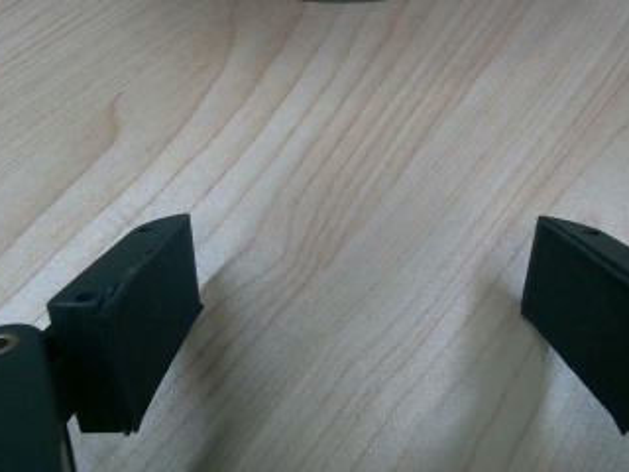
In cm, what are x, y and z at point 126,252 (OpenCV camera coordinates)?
(-3.2, 0.3, 7.5)

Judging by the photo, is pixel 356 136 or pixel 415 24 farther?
pixel 415 24

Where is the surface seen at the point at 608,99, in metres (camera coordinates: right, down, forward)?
(0.091, -0.042, 0.128)

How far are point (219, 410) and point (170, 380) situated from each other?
1.3cm

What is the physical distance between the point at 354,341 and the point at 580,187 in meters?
0.08

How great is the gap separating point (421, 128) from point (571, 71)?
2.19 inches

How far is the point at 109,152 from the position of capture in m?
0.12

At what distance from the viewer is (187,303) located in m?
0.10

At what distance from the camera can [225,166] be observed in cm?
12.0

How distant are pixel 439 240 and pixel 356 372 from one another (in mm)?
39

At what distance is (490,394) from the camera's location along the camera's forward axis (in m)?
0.09

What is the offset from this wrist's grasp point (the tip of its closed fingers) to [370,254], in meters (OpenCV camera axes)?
(0.001, -0.003, -0.006)

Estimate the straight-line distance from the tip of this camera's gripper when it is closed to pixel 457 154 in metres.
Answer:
0.04

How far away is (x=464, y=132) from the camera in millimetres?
123

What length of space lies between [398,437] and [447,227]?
52 mm

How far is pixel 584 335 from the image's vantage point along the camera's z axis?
0.240 ft

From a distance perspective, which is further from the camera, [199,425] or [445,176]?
[445,176]

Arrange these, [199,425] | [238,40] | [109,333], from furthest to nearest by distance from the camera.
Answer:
[238,40] → [199,425] → [109,333]

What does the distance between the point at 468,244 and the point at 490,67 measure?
2.55 inches

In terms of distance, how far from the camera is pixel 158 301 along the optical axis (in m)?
0.08

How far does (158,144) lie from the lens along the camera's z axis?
0.12 m

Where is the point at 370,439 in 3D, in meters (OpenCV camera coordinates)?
(0.012, 0.043, 0.089)

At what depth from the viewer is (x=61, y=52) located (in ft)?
0.47

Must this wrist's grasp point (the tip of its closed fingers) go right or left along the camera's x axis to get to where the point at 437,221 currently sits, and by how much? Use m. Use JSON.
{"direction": "right", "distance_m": 0.019}

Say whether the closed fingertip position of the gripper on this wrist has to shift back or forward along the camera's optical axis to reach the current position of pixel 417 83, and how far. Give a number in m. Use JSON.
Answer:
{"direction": "forward", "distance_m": 0.019}

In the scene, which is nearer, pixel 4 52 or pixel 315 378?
pixel 315 378

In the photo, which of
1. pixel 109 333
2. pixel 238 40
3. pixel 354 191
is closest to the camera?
pixel 109 333
